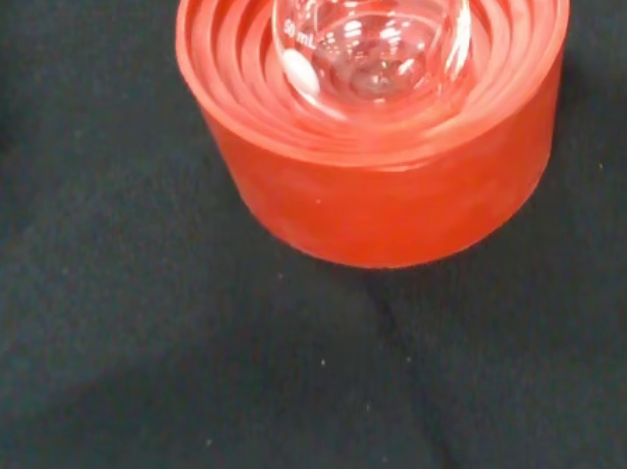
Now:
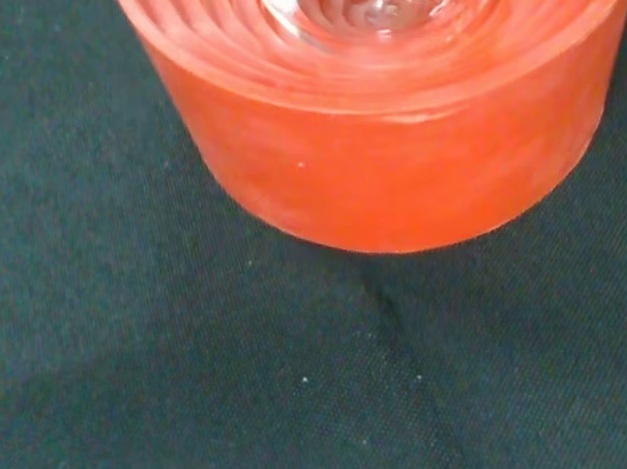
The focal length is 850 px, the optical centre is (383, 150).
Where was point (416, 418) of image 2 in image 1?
[406, 389]
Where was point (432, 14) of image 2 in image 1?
[415, 87]
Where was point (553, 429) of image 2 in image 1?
[507, 395]
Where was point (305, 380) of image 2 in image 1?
[323, 363]
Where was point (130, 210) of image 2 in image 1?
[187, 237]
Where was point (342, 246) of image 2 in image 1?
[350, 263]
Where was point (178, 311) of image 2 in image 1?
[226, 314]
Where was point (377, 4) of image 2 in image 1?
[374, 79]
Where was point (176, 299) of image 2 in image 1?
[224, 304]
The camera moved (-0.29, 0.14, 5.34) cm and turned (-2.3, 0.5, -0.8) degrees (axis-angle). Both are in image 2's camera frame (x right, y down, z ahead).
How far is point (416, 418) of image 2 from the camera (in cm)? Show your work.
Match in image 1: (406, 389)
Lens distortion: small
Corrected for the turn = (406, 389) rotated by (2.3, -0.5, 0.8) degrees = (395, 353)
Shift in y = 353 − 418 = -65 px
Pixels from centre = 353 − 150 = 203 px
Depth = (focal length × move down − pixels from centre × move ahead) / shift = (850 × 0.14 − 203 × 5.34) / (-65) = (119 − 1084.02) / (-65) = -965.02 / (-65) = 14.8 cm
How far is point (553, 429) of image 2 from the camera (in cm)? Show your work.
Match in image 1: (507, 395)
Lens distortion: small
Corrected for the turn = (507, 395) rotated by (2.3, -0.5, 0.8) degrees = (495, 360)
Shift in y = 360 − 429 = -69 px
Pixels from centre = 360 − 150 = 210 px
Depth = (focal length × move down − pixels from centre × move ahead) / shift = (850 × 0.14 − 210 × 5.34) / (-69) = (119 − 1121.4) / (-69) = -1002.4 / (-69) = 14.5 cm
